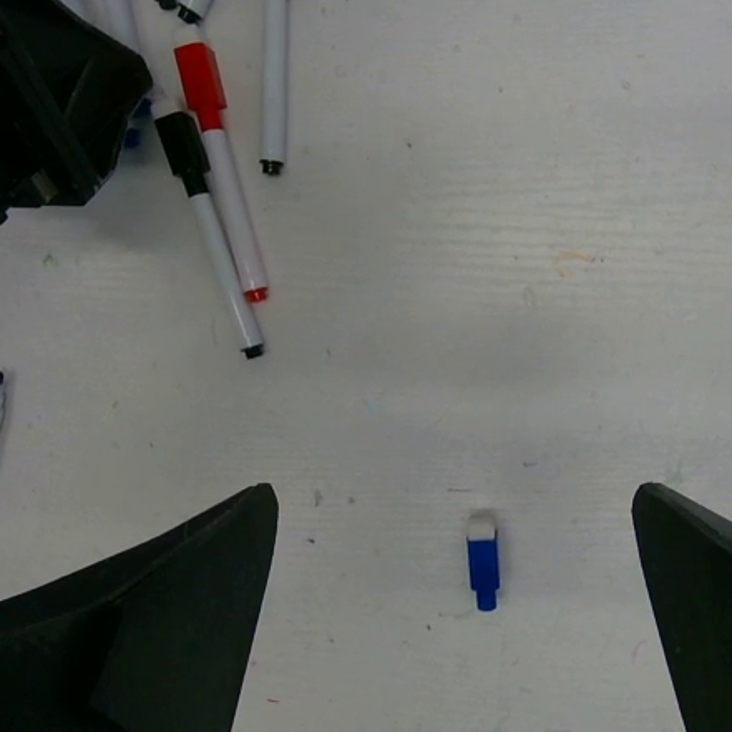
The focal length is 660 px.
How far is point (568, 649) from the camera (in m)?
0.292
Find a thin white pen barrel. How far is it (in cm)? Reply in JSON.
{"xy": [201, 201], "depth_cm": 27.0}
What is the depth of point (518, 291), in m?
0.273
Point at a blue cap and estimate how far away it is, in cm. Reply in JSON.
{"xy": [482, 548], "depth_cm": 27.8}
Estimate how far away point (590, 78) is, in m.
0.259
